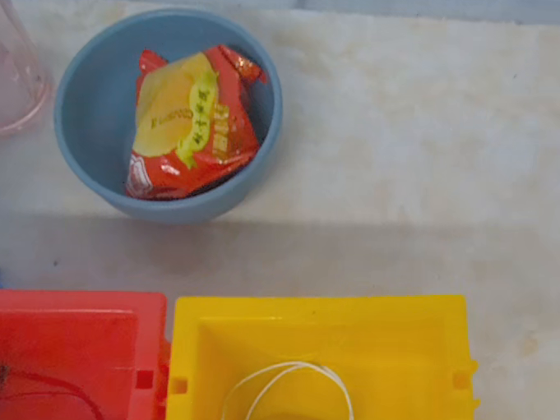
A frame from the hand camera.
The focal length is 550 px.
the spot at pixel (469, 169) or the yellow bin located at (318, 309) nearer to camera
the yellow bin located at (318, 309)
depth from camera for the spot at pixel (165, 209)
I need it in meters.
0.295 m
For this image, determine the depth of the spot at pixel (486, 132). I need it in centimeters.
34.5 cm
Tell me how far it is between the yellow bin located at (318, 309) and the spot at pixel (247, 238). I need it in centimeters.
11.4 cm
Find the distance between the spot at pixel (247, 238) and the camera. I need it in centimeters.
33.1 cm
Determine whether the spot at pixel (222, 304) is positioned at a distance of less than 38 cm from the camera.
yes
